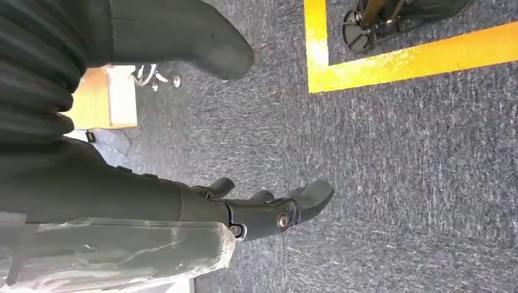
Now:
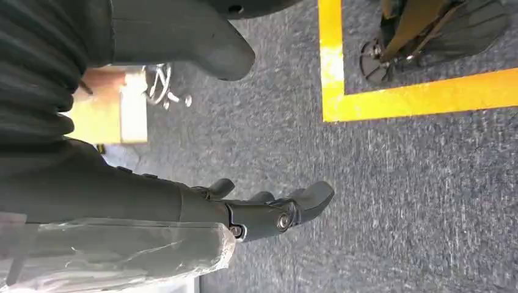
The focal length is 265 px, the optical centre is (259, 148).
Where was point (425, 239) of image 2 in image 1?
[405, 200]
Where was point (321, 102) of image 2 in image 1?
[306, 74]
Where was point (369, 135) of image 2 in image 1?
[352, 103]
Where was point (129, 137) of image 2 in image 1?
[118, 122]
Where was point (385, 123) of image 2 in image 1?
[368, 91]
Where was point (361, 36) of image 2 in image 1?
[344, 6]
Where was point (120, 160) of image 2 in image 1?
[110, 147]
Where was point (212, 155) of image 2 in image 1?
[201, 135]
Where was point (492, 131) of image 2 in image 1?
[467, 91]
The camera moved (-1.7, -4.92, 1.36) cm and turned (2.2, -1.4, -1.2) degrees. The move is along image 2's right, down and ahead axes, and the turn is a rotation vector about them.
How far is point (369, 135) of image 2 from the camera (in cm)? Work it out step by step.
Same point in image 1: (352, 103)
Lens distortion: small
Without the rotation = (352, 103) rotated by (-2.2, 1.4, 1.2) degrees = (360, 115)
Shift in y = 115 - 135 = -20 px
Pixels from centre = 115 - 148 = -33 px
Depth = (focal length * move down - pixels from centre * move ahead) / shift = (265 * (-4.92) - (-33) * 1.36) / (-20) = (-1303.8 - (-44.88)) / (-20) = -1258.92 / (-20) = 62.9 cm
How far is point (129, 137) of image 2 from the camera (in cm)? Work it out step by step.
Same point in image 1: (118, 122)
Lens distortion: small
Without the rotation = (118, 122) rotated by (-2.2, 1.4, 1.2) degrees = (127, 130)
Shift in y = 130 - 137 = -7 px, too small to triangulate
Estimated depth ≈ 164.4 cm
